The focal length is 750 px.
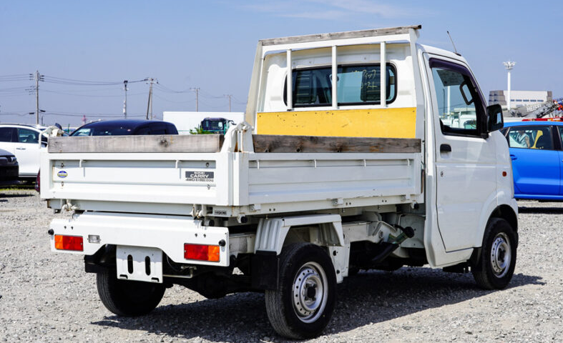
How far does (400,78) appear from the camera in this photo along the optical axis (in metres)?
6.91

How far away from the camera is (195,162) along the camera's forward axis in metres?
5.03

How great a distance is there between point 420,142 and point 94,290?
11.7 ft

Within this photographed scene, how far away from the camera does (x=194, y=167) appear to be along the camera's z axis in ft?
16.5

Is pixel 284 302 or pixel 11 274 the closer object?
pixel 284 302

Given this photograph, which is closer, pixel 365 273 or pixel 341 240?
pixel 341 240

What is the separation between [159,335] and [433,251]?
2.58 metres

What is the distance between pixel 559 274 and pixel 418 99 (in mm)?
3235

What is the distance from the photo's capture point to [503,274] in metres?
7.76

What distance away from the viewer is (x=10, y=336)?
5708 millimetres

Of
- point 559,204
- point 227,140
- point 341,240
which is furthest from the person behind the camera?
point 559,204

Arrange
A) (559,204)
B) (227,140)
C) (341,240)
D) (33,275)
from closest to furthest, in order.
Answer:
(227,140), (341,240), (33,275), (559,204)

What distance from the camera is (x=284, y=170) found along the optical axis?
5262 millimetres

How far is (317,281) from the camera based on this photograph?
18.6 ft

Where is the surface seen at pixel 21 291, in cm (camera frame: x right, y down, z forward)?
(-257, 119, 746)

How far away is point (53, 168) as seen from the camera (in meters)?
5.92

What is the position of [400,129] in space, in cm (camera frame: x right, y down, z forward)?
(109, -38, 682)

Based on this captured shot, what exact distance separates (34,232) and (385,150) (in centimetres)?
755

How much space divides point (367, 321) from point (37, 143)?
16463mm

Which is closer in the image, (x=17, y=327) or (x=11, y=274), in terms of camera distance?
(x=17, y=327)

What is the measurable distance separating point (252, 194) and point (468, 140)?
3.09 m

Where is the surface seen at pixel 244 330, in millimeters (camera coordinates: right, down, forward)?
(-293, 1252, 5911)

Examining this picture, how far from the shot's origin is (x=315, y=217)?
5569 mm
